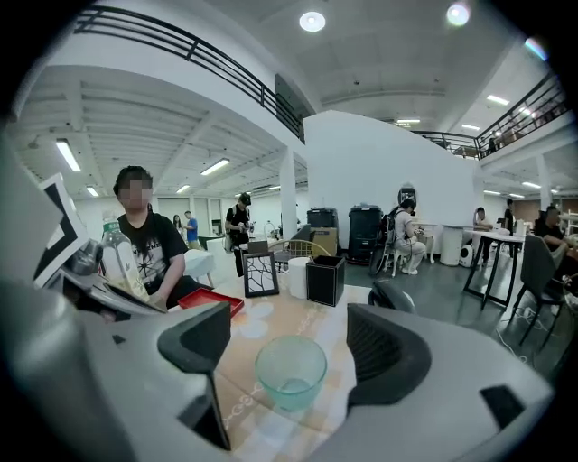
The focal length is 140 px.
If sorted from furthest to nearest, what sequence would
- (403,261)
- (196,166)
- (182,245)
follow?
(196,166) > (403,261) > (182,245)

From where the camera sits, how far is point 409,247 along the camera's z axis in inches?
57.26

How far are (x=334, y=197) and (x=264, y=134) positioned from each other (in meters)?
1.841

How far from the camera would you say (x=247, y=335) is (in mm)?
249

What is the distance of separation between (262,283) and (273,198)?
4.885 m

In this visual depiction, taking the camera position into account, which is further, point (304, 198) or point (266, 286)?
point (304, 198)

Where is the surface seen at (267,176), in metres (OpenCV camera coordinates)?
(-0.743, -2.029, 4.462)

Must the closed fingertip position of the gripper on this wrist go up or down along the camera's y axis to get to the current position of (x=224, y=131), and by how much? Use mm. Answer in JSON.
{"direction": "up", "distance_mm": 1855}

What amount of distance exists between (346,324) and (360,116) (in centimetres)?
383.3

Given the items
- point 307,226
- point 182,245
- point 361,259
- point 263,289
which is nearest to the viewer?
point 263,289

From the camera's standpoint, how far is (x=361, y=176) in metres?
2.504

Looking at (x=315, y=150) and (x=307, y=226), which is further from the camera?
(x=315, y=150)

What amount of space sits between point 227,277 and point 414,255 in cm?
315.7

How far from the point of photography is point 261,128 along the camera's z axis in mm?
1783

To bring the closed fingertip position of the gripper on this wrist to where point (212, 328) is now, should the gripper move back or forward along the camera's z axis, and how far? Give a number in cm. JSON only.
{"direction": "back", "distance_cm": 4.6}

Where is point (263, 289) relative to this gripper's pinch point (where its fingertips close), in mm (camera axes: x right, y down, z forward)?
(-76, 120, 307)

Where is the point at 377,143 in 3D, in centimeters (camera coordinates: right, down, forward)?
(184.5, -192.1, 226.1)

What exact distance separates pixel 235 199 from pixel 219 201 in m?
0.637

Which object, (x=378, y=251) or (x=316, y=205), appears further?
(x=316, y=205)

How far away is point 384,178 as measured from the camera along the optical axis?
7.571 ft

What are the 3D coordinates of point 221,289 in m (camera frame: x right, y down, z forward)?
(-0.247, 0.198, 0.450)

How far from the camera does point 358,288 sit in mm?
401

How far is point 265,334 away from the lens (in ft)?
0.831

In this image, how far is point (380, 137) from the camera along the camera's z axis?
2201 mm

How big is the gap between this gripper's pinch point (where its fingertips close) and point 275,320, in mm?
247

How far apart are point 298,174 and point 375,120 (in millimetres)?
2637

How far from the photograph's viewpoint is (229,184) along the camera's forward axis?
4562mm
